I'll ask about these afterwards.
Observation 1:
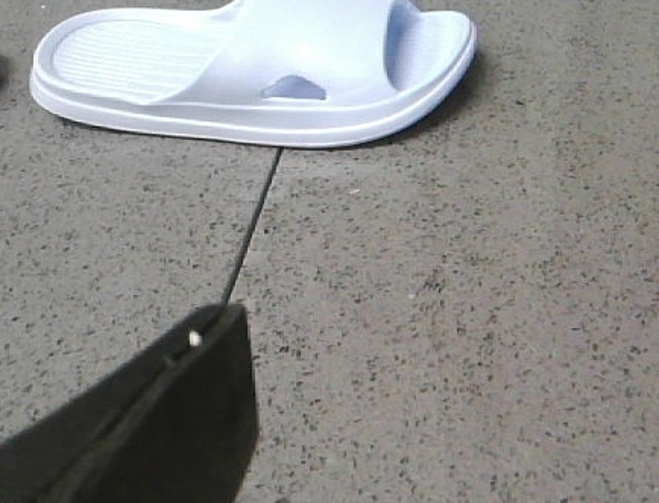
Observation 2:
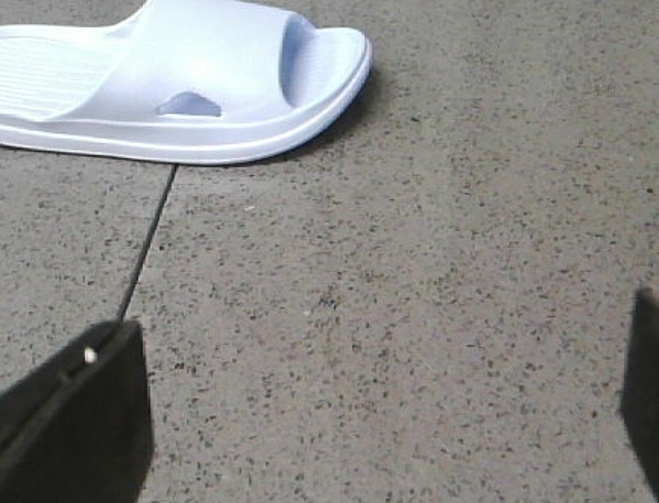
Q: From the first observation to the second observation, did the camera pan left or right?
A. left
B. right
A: B
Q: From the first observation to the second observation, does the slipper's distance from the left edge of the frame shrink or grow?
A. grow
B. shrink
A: B
